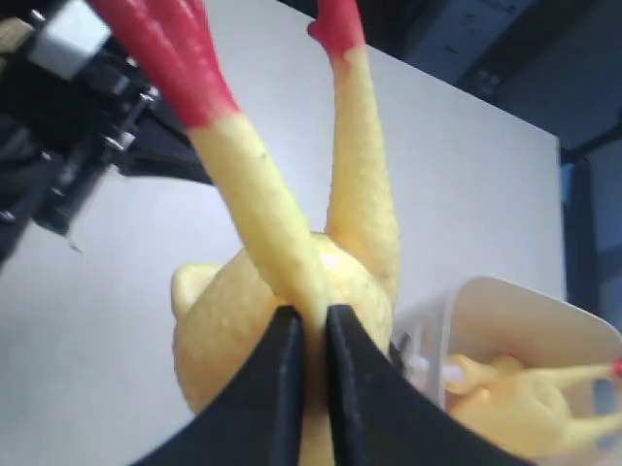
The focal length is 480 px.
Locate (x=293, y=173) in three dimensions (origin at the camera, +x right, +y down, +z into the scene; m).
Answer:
(-0.021, -0.052, 0.620)

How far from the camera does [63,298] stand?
0.458 metres

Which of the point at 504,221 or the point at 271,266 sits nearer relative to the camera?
the point at 271,266

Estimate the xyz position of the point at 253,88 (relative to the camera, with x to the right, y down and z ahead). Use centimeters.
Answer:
(-7.8, -17.0, 65.6)

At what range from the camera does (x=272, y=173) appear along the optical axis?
102mm

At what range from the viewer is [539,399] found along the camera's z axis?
0.509 meters

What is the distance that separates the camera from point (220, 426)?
6.9 centimetres

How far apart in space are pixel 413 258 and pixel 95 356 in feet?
1.317

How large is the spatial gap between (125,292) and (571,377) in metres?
0.506

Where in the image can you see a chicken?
(255, 340)

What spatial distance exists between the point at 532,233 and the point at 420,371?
0.429 m

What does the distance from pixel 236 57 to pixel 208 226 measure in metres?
0.263

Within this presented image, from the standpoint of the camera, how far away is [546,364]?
60.6 cm

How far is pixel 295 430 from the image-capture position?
0.068 metres

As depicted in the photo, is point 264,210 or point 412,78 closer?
point 264,210

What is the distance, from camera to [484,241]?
722 millimetres

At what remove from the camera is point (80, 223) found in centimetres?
49.4
